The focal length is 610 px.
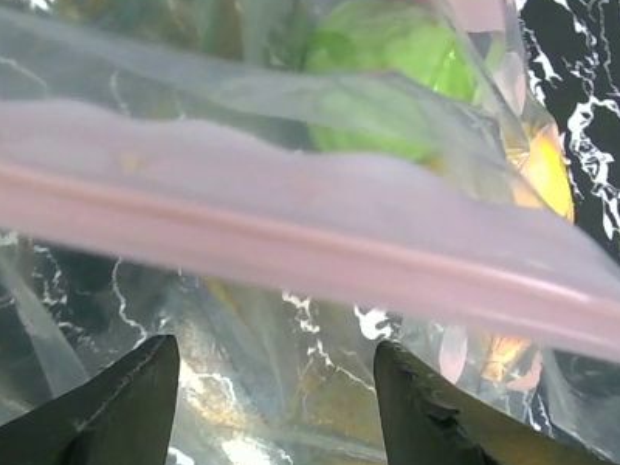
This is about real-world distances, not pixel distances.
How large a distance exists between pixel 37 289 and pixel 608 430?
0.349 meters

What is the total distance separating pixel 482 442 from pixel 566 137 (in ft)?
1.067

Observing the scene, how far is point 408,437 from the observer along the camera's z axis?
119mm

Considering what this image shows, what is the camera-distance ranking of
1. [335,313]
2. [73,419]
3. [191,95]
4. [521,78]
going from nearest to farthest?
[73,419]
[191,95]
[335,313]
[521,78]

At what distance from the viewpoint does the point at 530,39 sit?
0.364 m

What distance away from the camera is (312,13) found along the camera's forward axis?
291mm

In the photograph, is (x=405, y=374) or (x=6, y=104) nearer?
(x=405, y=374)

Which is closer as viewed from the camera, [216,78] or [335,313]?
[216,78]

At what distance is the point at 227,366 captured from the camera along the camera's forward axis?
0.917 feet

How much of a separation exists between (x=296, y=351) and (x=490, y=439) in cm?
21.2

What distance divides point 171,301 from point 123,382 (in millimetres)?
165

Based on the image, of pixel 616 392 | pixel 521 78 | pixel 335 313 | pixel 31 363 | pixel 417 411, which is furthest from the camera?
pixel 616 392

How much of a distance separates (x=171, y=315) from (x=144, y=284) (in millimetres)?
18

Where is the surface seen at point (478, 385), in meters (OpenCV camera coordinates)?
(0.092, 0.084, 0.328)

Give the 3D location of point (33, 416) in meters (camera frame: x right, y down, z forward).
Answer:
(-0.043, 0.029, 0.090)

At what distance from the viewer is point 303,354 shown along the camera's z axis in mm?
296

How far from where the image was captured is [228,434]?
27.8 cm

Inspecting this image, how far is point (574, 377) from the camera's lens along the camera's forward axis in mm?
369

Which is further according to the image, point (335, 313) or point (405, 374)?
point (335, 313)

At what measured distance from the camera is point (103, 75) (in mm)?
270

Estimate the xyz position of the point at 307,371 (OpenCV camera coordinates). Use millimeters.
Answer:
(-1, 69, 296)

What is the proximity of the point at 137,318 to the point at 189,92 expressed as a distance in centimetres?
10.6

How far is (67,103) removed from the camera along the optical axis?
266 mm
